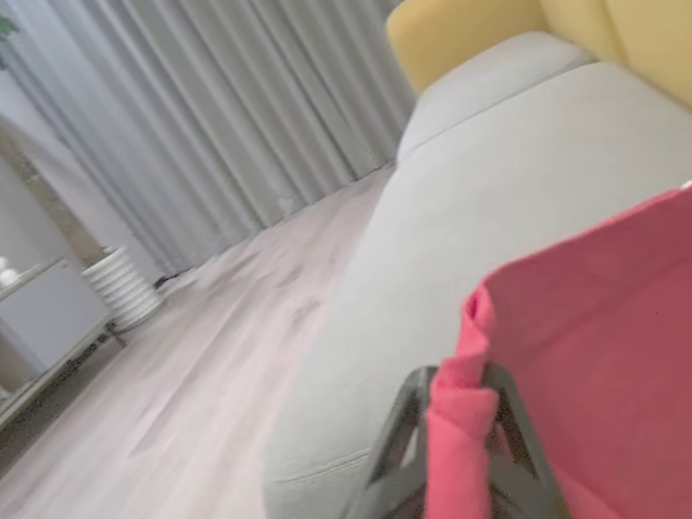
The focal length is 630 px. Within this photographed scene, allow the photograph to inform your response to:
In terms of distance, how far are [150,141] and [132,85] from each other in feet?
0.998

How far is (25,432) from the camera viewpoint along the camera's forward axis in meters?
2.768

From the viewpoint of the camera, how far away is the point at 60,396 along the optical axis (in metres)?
2.962

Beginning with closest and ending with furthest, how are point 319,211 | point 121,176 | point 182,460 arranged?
point 182,460, point 319,211, point 121,176

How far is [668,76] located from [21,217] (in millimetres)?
3230

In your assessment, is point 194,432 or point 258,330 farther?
point 258,330

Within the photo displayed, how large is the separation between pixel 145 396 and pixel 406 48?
1681mm

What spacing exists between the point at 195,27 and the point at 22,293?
1.667 m

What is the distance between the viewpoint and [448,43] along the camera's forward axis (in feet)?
8.578

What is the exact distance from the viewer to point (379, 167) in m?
3.686

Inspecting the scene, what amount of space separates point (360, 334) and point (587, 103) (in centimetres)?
60.6

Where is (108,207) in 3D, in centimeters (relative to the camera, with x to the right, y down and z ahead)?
(-136.9, -28.7, 405.1)

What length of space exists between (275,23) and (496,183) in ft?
9.678

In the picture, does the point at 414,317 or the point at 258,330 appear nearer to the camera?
the point at 414,317

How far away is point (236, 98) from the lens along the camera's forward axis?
371.0cm

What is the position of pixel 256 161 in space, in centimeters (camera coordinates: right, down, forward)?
(-48.9, -54.3, 381.2)

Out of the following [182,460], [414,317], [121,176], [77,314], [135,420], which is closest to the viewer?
[414,317]

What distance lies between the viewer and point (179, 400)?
2.038 m

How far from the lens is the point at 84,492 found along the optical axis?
1790mm

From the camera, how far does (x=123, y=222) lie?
13.437 feet

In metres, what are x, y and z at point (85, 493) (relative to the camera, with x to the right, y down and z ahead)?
(-0.704, 0.641, 1.789)

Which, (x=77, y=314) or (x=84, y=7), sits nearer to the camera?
(x=77, y=314)

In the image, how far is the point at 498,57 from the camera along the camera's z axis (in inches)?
82.50
